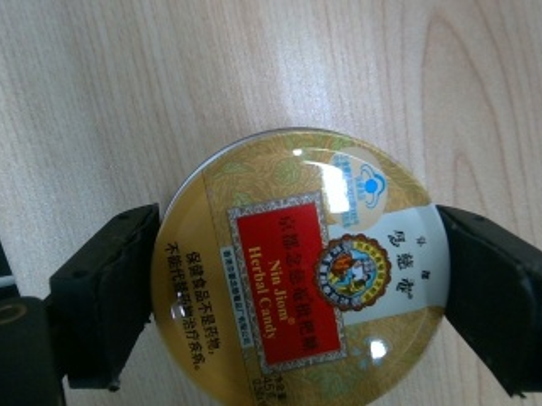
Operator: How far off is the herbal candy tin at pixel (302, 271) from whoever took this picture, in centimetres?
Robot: The depth is 7.8 cm.
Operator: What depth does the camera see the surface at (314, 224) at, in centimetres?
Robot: About 7.2 cm.
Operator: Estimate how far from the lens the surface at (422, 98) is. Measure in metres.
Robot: Approximately 0.106 m.
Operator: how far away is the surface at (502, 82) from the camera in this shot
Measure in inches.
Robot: I'd estimate 4.2 in.
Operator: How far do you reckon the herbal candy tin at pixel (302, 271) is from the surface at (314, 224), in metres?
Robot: My estimate is 0.012 m.
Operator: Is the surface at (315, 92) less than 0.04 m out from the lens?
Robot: no
